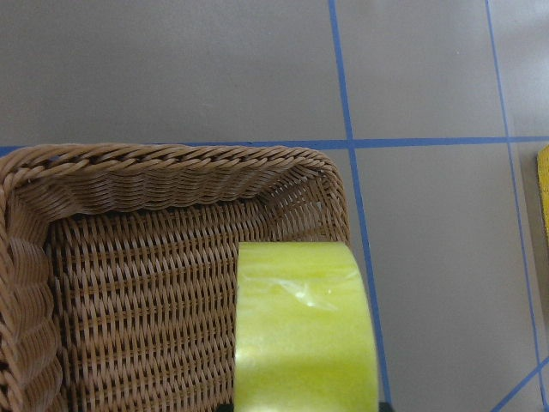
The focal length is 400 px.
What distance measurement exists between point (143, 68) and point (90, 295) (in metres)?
0.17

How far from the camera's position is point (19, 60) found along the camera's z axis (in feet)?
0.84

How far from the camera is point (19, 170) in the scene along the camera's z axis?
0.628 feet

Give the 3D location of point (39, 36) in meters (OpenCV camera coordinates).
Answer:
(-0.157, -0.114, 0.265)

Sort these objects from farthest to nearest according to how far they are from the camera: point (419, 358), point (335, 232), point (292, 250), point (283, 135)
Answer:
point (419, 358)
point (283, 135)
point (335, 232)
point (292, 250)

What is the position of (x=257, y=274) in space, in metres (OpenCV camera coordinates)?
(-0.007, 0.027, 0.162)

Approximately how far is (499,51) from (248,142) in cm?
57.1

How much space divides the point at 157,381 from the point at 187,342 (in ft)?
0.10

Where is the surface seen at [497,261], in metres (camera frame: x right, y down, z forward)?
(0.347, 0.083, 0.618)

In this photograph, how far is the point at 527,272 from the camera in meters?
0.68

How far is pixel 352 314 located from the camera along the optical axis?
0.15 metres

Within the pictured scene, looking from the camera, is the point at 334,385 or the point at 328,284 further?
the point at 328,284

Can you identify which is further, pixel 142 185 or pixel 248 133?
pixel 248 133

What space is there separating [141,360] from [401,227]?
0.33 metres

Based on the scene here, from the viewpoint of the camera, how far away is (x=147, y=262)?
278 millimetres

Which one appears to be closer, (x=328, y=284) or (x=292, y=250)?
(x=328, y=284)

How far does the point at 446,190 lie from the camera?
21.49 inches

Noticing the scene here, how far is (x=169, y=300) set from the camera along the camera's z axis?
0.29 m

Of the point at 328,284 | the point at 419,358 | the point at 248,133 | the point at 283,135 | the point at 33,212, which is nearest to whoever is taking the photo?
the point at 328,284

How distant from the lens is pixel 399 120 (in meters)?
0.49

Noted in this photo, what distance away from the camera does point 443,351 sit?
0.51 metres

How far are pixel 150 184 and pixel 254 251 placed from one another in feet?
0.35

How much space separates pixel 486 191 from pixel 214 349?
1.660 feet
